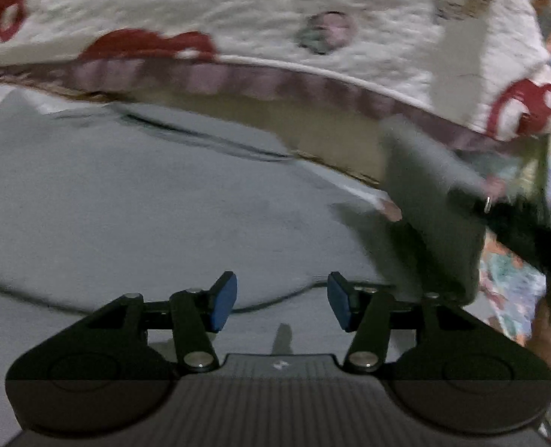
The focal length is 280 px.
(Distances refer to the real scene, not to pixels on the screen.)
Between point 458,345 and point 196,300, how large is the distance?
9.2 centimetres

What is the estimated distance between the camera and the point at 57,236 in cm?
14.6

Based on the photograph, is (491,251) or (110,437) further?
(491,251)

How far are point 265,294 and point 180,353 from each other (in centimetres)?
13.5

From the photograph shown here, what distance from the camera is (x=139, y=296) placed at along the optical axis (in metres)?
0.10

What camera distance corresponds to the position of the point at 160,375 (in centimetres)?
5.4

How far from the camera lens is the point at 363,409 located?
0.148 feet

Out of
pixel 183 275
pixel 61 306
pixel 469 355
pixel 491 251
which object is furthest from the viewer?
pixel 491 251

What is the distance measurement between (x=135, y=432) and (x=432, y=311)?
0.09 m

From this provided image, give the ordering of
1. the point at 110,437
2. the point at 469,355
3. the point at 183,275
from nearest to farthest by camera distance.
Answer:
the point at 110,437 < the point at 469,355 < the point at 183,275

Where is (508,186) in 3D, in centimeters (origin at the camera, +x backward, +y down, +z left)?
(-42.6, -7.9, -47.7)

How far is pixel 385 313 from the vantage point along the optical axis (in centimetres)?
8.6

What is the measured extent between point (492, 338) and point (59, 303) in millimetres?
195

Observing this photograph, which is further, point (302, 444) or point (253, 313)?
point (253, 313)

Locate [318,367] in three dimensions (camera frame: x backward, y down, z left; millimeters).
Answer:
(-61, 35, -10)

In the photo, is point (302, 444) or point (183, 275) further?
point (183, 275)

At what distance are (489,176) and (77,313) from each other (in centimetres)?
66.5

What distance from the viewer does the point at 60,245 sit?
0.14 metres

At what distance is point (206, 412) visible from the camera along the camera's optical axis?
45 mm

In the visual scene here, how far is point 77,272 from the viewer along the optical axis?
138 millimetres

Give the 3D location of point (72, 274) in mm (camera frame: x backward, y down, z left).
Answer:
(-136, 30, 123)

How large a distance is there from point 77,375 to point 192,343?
0.03 metres

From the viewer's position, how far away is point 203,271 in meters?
0.19
